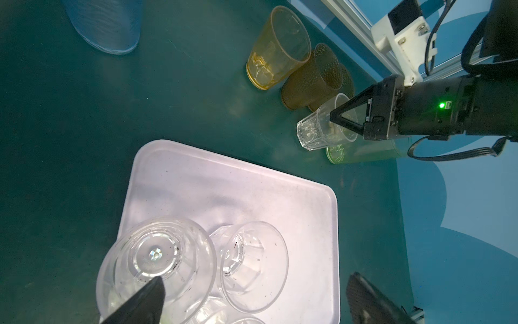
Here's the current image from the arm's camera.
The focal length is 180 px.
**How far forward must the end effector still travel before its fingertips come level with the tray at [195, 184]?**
15.7 cm

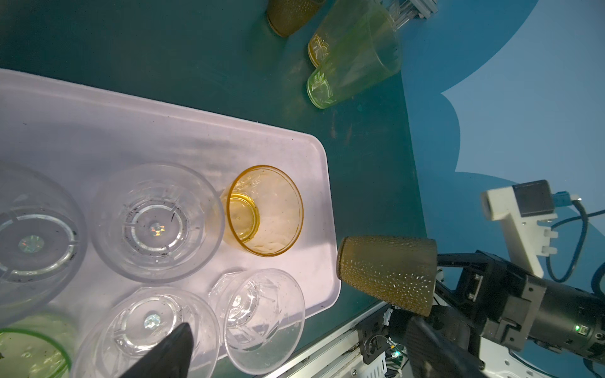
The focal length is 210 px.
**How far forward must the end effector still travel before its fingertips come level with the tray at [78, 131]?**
14.1 cm

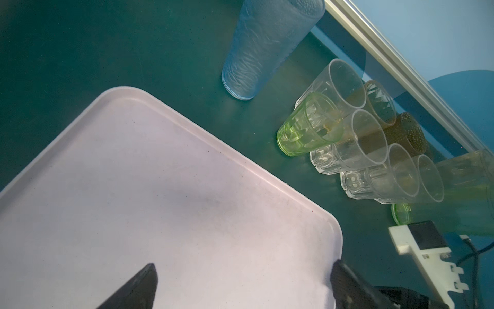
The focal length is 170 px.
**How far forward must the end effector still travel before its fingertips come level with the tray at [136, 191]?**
9.7 cm

